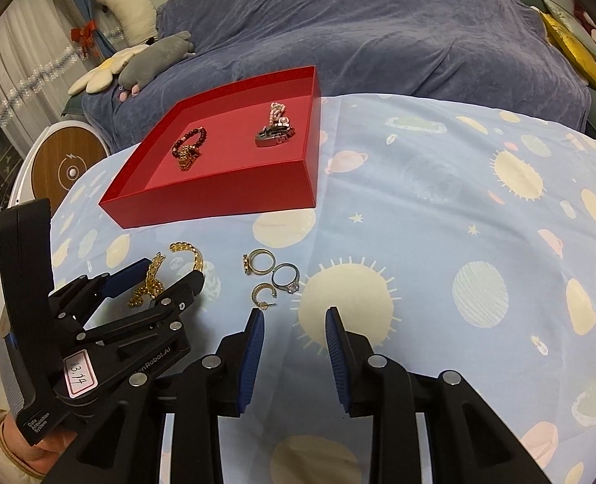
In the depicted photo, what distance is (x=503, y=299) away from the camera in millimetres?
124

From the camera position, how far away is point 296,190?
18.7cm

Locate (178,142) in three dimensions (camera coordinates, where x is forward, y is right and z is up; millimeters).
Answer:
(334, -183, 155)

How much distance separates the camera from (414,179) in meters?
0.194

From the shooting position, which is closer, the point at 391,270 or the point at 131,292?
the point at 391,270

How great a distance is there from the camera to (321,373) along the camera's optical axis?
131 millimetres

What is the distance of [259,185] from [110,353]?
152 mm

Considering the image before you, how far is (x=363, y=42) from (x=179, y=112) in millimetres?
575

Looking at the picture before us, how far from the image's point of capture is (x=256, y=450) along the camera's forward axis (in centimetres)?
10.9

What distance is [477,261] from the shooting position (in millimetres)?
144

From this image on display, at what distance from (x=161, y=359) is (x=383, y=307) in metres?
0.132

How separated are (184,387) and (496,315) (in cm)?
17.5

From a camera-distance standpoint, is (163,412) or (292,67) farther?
(292,67)

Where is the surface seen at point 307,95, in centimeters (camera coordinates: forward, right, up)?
(33.3, 1.5, 22.1)

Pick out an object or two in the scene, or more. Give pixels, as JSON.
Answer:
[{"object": "ring stones", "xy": [292, 287]}, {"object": "gold bracelet", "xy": [198, 261]}, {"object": "gold chain", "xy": [147, 288]}]

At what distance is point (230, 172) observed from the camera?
176 mm

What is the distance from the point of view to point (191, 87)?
2.380ft
